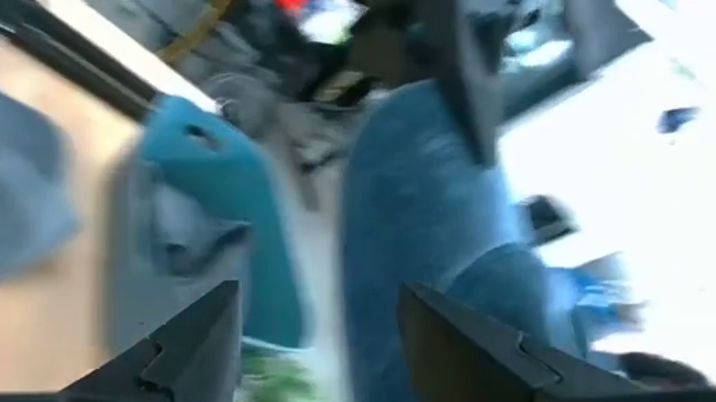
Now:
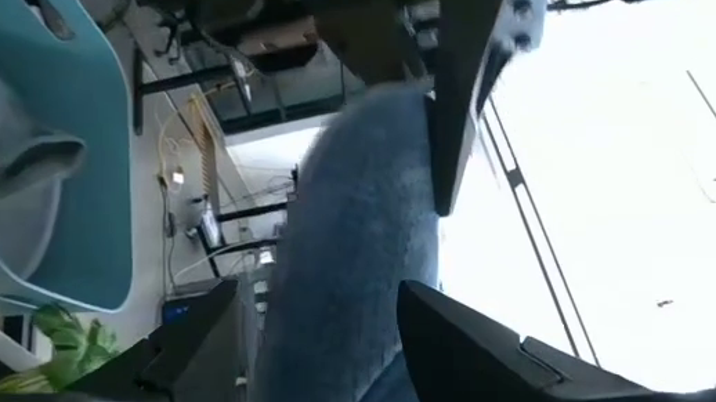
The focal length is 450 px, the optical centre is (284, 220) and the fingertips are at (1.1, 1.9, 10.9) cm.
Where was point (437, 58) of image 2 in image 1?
[430, 54]
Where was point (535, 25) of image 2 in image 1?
out of view
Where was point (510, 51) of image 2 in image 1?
[511, 13]
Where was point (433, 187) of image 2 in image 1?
[464, 145]
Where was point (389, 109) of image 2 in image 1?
[401, 104]
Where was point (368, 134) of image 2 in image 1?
[386, 128]
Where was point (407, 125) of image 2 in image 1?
[421, 108]
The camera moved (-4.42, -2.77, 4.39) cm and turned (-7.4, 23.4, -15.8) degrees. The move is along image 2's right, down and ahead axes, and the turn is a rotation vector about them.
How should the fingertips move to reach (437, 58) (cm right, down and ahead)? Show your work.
In image 1: (430, 54)
Lens distortion: small
Without the rotation = (430, 54) rotated by (7.4, -23.4, 15.8) degrees = (293, 19)
Disparity in x = 293 − 437 = -144 px
Pixels from centre = 293 − 284 = 9 px
Depth = (focal length × move right − pixels from centre × move ahead) ÷ disparity = (450 × (-4.42) − 9 × 4.39) ÷ (-144) = (-1989 − 39.51) ÷ (-144) = -2028.51 ÷ (-144) = 14.1 cm
Right of the camera = (x − centre x) × depth ÷ focal length = (437 − 284) × 14.1 ÷ 450 = 4.8 cm
Down from the camera = (y − centre y) × depth ÷ focal length = (58 − 220) × 14.1 ÷ 450 = -5.1 cm
Offset = (right, down, depth) − fingertips = (4.8, -5.1, 14.1) − (1.1, 1.9, 10.9) = (3.7, -7.0, 3.2) cm
If I closed now, would that point be between the fingertips? no
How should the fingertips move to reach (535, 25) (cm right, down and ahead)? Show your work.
In image 1: out of view, so can't triangulate
Depth ≈ 15.3 cm
Right of the camera = (x − centre x) × depth ÷ focal length = (535 − 284) × 15.3 ÷ 450 = 8.5 cm
Down from the camera = (y − centre y) × depth ÷ focal length = (25 − 220) × 15.3 ÷ 450 = -6.6 cm
Offset = (right, down, depth) − fingertips = (8.5, -6.6, 15.3) − (1.1, 1.9, 10.9) = (7.4, -8.5, 4.4) cm
If I closed now, would that point be between the fingertips? no
